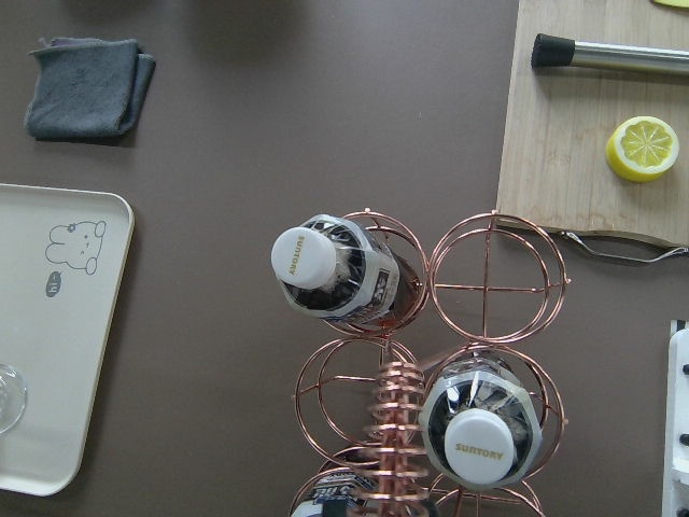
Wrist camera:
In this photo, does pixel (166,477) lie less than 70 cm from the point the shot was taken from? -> yep
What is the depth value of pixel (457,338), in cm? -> approx. 48.0 cm
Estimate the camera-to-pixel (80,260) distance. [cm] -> approx. 53.6 cm
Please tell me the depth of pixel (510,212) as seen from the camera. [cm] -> approx. 49.3 cm
